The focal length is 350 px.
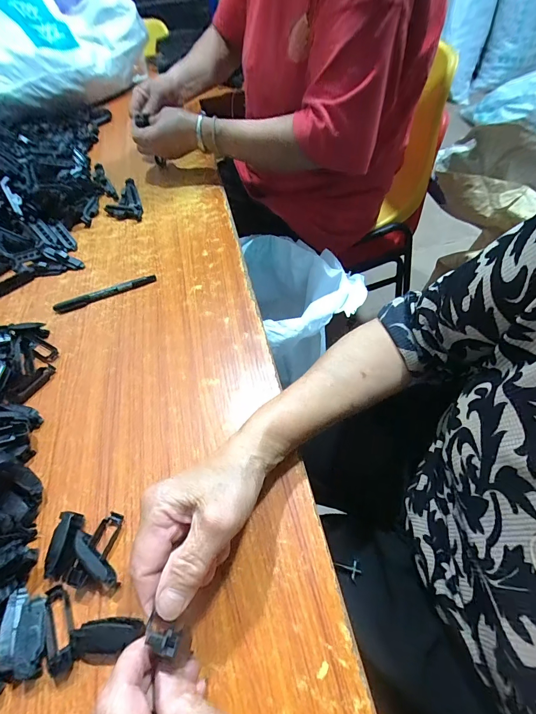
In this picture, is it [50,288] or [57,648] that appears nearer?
[57,648]

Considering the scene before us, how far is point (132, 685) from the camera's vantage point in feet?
0.61

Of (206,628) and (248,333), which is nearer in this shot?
(206,628)

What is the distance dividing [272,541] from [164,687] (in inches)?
4.31

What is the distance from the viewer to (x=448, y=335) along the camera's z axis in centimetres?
29.4

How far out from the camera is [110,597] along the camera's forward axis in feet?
0.88

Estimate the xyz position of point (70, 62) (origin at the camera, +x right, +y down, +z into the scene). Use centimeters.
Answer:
(-47.3, -70.6, 83.3)

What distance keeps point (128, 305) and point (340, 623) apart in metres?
0.41

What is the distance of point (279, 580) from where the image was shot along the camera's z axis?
265mm

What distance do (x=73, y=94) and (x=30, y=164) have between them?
0.42 metres

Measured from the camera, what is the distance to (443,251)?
1.50 meters

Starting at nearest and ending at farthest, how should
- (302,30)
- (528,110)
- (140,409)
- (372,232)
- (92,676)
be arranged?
(92,676), (140,409), (302,30), (372,232), (528,110)

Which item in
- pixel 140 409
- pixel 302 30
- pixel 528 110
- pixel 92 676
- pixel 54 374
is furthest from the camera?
pixel 528 110

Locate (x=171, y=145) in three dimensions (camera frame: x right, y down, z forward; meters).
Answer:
(-0.170, -0.374, 0.615)

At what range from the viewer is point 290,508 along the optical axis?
295 mm

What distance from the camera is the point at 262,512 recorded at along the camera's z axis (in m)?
0.29

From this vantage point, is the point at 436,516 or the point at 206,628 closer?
the point at 206,628

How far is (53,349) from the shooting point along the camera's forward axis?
427 mm

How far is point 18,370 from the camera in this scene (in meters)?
0.40

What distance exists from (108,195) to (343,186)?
17.09 inches

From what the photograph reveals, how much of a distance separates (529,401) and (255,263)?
24.04 inches

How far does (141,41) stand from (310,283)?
822 millimetres

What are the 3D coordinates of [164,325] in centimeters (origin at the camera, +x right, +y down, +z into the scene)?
(-13.0, -4.0, 43.9)
